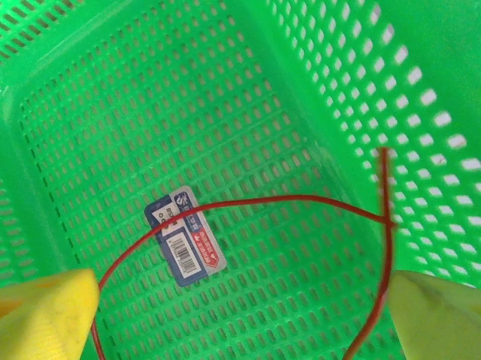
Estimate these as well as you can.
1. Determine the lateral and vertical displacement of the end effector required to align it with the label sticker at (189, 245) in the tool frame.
3.2 cm to the left and 4.3 cm down
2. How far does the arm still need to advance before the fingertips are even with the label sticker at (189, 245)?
7.1 cm
